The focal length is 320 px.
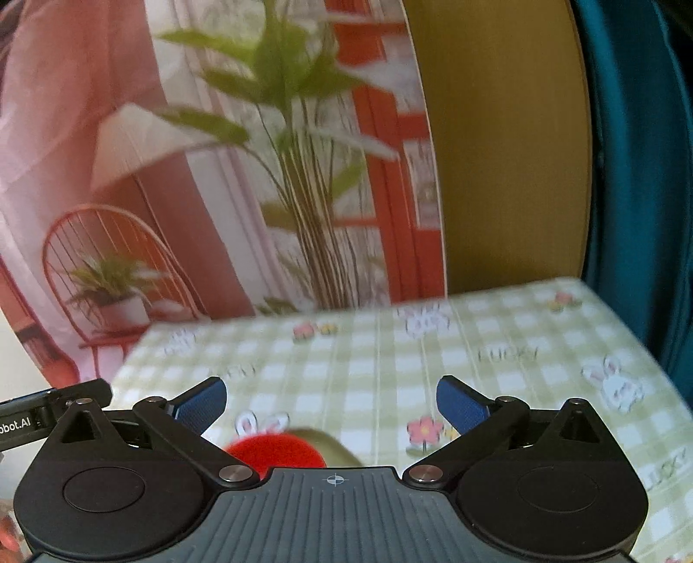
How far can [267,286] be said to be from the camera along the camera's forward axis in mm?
639

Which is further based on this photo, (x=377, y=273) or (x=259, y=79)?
(x=377, y=273)

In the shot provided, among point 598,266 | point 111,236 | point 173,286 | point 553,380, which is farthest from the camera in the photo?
point 173,286

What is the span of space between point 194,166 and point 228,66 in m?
0.183

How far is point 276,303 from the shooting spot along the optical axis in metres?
0.664

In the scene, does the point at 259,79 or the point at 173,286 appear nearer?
the point at 259,79

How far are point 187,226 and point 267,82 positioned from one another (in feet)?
0.990

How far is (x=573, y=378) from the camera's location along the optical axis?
0.322m

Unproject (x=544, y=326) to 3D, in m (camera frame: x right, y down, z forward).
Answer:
(0.336, 0.040, 0.421)

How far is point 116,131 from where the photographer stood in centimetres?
42.5

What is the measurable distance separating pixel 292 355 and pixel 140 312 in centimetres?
44.5

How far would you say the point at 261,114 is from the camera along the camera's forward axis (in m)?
0.436

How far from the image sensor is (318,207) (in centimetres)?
52.9

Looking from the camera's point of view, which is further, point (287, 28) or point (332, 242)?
point (332, 242)

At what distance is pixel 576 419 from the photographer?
6.9 cm

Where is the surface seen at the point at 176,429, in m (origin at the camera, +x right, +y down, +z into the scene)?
(-0.039, 0.033, 0.071)

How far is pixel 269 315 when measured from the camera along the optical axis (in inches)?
27.00

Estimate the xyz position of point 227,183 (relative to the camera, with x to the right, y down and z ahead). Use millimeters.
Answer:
(-175, -200, 506)

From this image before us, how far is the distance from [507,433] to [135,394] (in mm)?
598

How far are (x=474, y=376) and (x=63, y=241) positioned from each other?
0.852m

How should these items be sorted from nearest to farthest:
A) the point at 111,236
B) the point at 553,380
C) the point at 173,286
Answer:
the point at 553,380 < the point at 111,236 < the point at 173,286

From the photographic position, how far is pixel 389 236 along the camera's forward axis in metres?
0.546

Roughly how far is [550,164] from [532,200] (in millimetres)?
78
